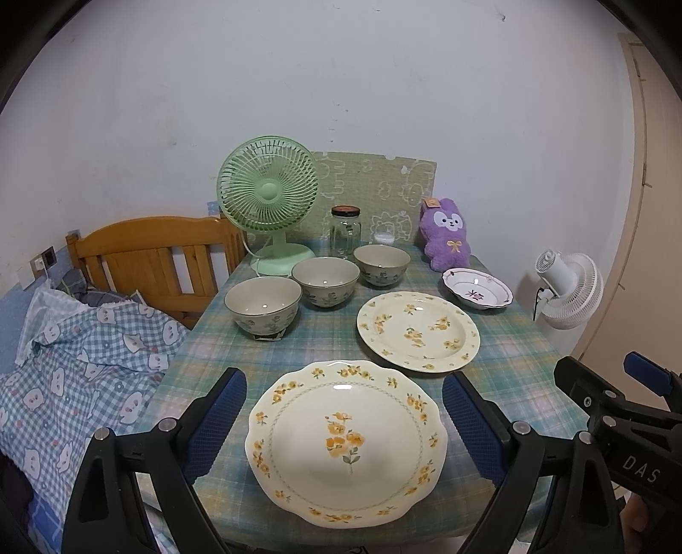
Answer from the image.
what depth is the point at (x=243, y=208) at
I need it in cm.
47.9 cm

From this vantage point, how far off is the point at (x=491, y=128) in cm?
57.5 cm

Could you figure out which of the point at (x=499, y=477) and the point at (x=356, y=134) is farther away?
the point at (x=356, y=134)

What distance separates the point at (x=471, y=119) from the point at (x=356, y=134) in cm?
34.9 cm

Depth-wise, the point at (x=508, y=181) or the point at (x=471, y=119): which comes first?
the point at (x=471, y=119)

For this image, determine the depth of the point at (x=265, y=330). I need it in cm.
37.9 cm

